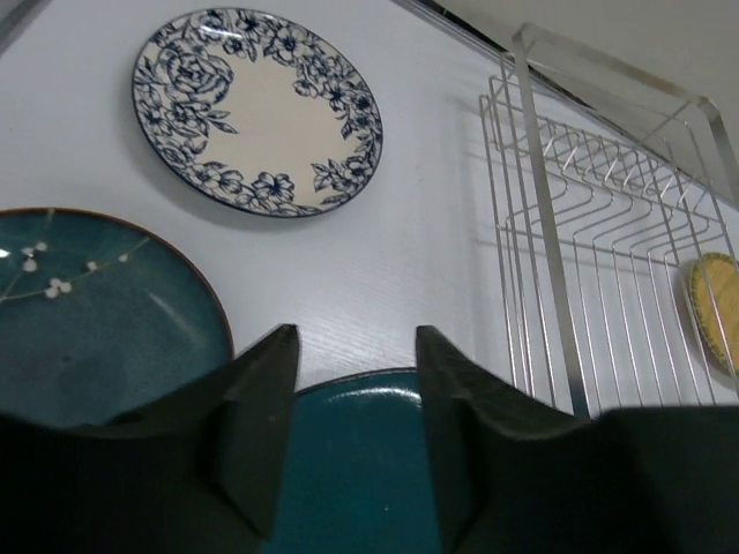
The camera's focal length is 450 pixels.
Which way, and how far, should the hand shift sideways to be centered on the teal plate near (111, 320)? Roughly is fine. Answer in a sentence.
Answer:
With respect to the gripper tips, the lateral displacement of the teal plate near (111, 320) is 17 centimeters to the left.
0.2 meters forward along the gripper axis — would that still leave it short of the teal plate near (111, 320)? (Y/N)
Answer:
N.
